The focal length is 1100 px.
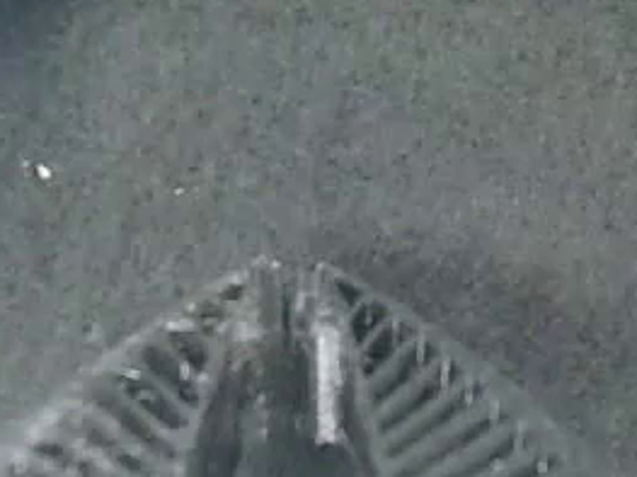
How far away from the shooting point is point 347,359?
0.116 meters

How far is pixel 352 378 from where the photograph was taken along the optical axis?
115 millimetres

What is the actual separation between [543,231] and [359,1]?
4.0 cm

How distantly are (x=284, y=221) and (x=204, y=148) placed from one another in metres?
0.014

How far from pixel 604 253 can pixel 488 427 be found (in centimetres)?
5.3

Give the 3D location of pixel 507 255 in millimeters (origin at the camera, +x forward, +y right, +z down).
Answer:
(149, 26, 2)

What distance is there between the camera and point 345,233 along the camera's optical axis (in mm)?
146

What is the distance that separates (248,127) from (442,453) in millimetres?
57

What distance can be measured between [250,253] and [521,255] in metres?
0.037

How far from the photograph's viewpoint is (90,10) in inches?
5.55

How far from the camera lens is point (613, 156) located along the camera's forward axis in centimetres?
15.0

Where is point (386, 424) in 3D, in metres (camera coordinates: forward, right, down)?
(0.108, 0.007, 0.018)

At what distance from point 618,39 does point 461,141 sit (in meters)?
0.027

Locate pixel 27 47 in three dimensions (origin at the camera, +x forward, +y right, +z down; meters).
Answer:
(0.140, -0.037, -0.024)

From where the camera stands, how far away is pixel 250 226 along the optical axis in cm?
14.5

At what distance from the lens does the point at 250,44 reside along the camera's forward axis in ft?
0.472

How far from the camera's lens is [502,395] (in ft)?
0.356

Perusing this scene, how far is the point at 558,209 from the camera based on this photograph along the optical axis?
0.149 m
